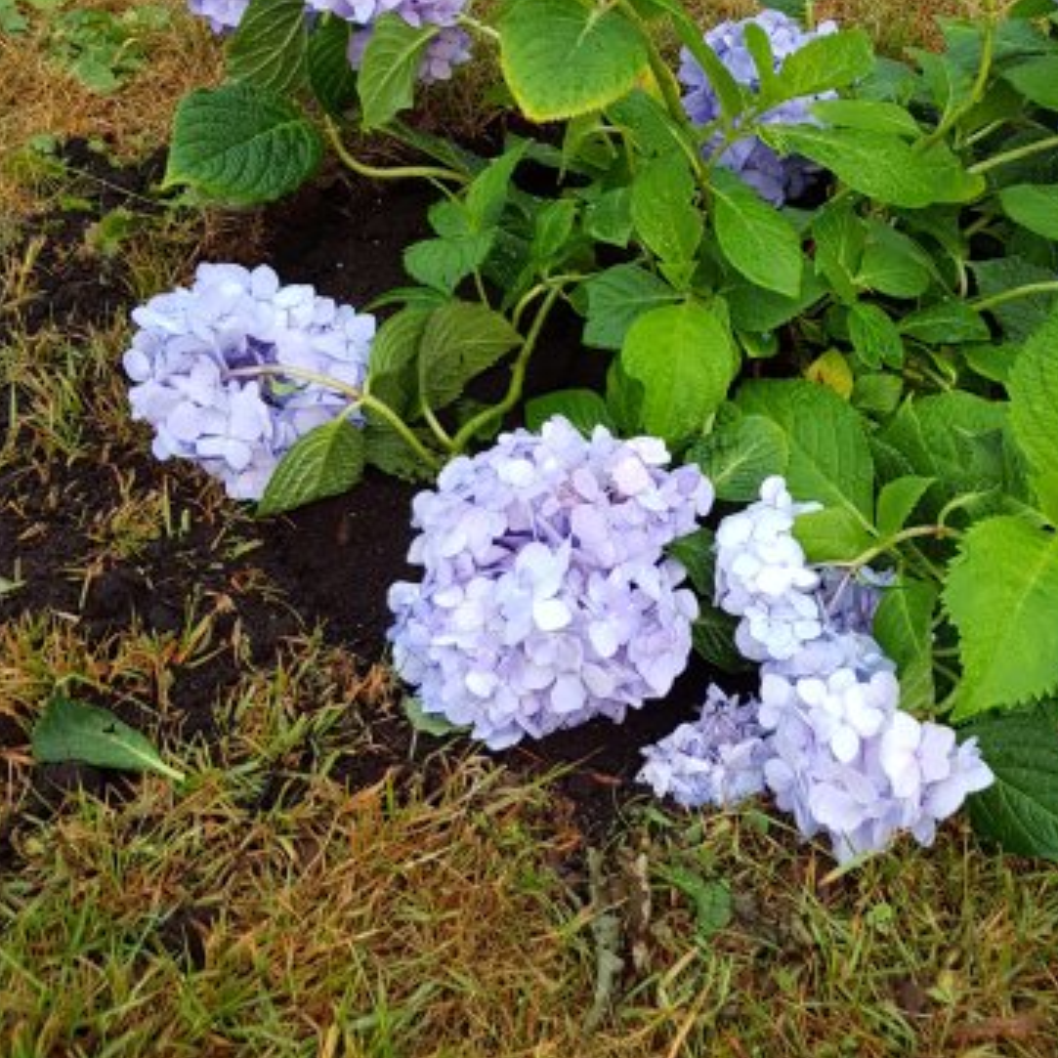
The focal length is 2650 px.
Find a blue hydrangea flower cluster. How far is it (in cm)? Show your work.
Location: (813, 701)
Opposite edges: (722, 523), (886, 845)
Size in the image = √((886 - 722)² + (845 - 523)²) = 361 px
Actual size ≈ 18.0 cm
Distance from the camera = focal length · actual size / size in the image = 2650 · 18.0 / 361 = 132.1 cm
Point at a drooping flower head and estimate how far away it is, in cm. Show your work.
Location: (549, 581)
Opposite edges: (441, 713), (660, 444)
Size in the image = √((660 - 441)² + (713 - 444)²) = 347 px
Actual size ≈ 17.4 cm
Distance from the camera = focal length · actual size / size in the image = 2650 · 17.4 / 347 = 132.9 cm
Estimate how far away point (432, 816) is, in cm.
135.5
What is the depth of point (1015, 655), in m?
1.242
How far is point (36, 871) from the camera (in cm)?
132.4
